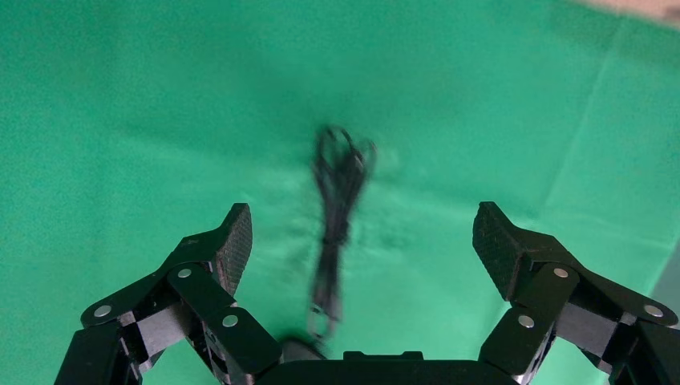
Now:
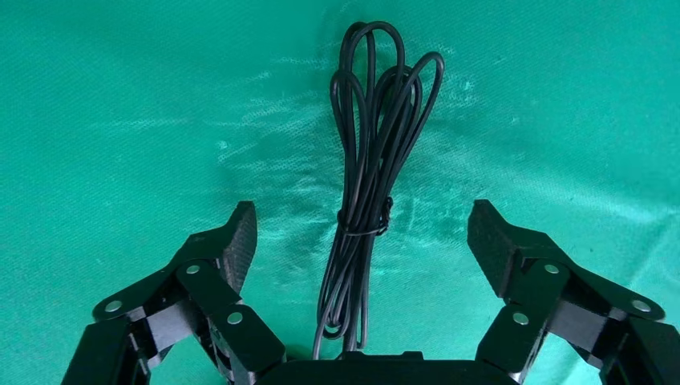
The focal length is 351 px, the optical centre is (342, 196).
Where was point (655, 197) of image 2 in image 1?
hidden
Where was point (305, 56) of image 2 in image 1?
[293, 178]
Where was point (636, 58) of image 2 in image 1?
[487, 160]
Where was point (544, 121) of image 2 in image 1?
[440, 200]
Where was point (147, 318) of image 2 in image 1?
on the gripper
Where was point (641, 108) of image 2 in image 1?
[498, 187]
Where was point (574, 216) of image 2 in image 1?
[472, 256]
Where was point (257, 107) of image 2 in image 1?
[267, 208]
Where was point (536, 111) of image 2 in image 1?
[434, 195]
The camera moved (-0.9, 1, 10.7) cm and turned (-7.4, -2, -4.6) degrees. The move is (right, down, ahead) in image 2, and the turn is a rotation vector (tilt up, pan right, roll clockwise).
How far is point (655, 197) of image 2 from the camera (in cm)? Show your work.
Match in image 1: hidden, so can't triangulate
Estimated depth ≈ 19.1 cm
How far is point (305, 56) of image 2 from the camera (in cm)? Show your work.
Match in image 1: (293, 178)
Lens distortion: small
Corrected for the turn = (293, 178) rotated by (7.4, 2, 4.6) degrees = (308, 129)
Shift in y = 129 - 56 = 73 px
Pixels from centre = 129 - 196 = -67 px
Depth = (focal length * move down - pixels from centre * move ahead) / shift = (351 * 1 - (-67) * 10.7) / 73 = (351 - (-716.9)) / 73 = 1067.9 / 73 = 14.6 cm
